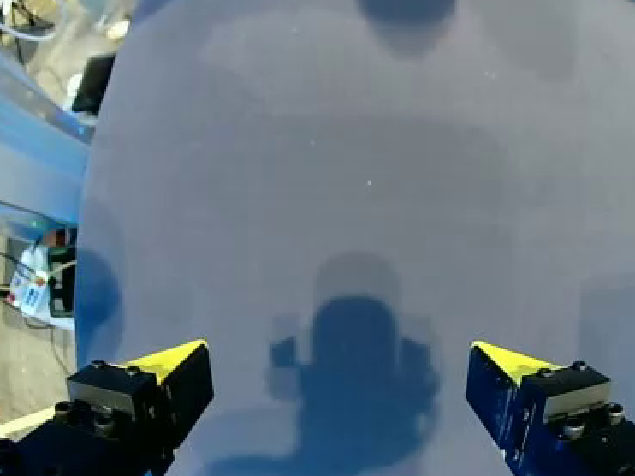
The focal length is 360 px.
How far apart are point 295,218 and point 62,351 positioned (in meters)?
1.417

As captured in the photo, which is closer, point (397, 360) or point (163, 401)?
point (163, 401)

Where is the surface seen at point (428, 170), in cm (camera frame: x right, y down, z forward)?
(9.4, -5.7, 29.2)

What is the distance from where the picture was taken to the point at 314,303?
0.291 meters

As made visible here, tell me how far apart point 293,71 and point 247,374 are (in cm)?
28.1

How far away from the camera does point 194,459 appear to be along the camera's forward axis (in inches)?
11.23

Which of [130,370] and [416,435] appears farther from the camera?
[416,435]

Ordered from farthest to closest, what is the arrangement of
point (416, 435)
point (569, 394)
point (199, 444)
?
point (199, 444) > point (416, 435) > point (569, 394)

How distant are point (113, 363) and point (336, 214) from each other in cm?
26.8

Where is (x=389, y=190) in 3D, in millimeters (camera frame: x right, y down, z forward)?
(60, -39, 295)

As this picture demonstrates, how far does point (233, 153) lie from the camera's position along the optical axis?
31.7 centimetres

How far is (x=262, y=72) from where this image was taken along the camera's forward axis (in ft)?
1.067

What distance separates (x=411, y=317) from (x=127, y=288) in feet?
0.863

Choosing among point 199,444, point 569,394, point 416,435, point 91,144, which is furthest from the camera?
point 91,144

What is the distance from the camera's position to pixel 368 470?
266mm

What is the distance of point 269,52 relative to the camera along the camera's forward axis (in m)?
0.328

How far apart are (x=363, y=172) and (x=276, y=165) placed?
76 millimetres

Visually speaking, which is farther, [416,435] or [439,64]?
[439,64]

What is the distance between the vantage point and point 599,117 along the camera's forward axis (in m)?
0.274

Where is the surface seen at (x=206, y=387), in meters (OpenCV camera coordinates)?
(-0.036, 0.048, 0.104)

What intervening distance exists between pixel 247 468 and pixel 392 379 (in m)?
0.159

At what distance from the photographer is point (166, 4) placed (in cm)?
36.0

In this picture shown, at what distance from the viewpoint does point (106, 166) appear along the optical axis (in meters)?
0.336
